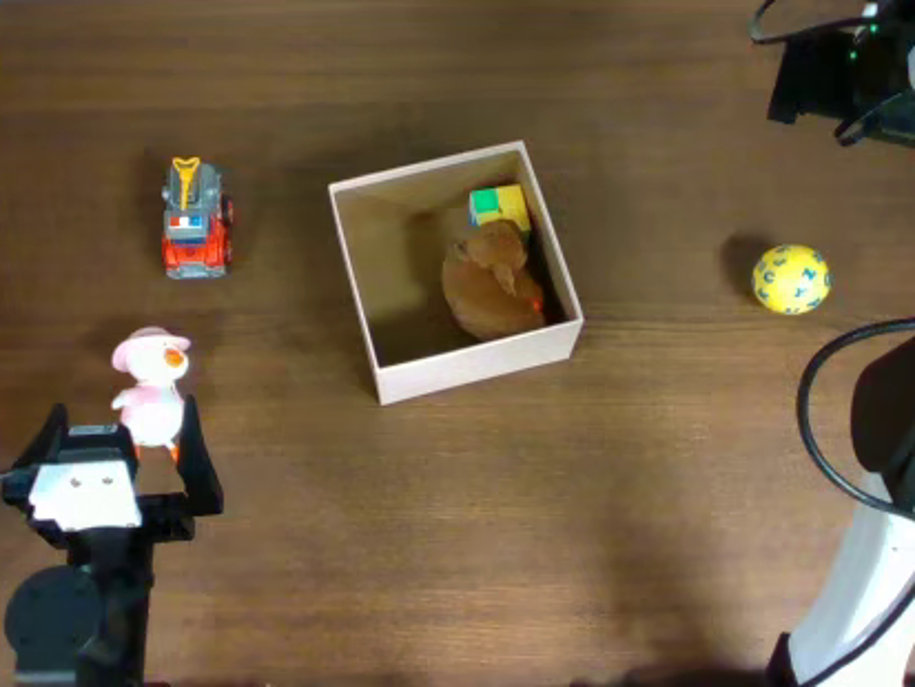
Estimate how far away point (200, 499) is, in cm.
73.4
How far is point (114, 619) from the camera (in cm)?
60.9
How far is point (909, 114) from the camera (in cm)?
73.1
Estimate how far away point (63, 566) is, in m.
0.60
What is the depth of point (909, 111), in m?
0.73
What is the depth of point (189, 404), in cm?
75.5
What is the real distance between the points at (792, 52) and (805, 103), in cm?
5.2
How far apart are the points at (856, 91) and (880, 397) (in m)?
0.26
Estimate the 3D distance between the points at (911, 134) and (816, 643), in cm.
36.5
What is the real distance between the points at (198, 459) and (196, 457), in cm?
0.3
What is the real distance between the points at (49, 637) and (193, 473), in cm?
15.6
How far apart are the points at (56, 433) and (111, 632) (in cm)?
20.3
